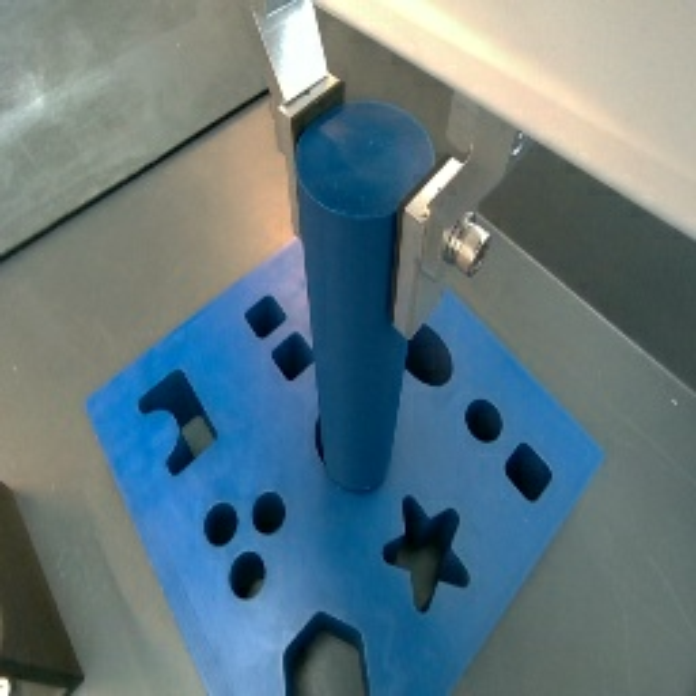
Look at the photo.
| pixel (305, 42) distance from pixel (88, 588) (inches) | 10.6 |
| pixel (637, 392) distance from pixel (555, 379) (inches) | 2.4 |
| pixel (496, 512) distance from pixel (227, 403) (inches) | 6.4 |
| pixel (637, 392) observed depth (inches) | 12.7 |
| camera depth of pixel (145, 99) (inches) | 16.8 |
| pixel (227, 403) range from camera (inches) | 10.3 |
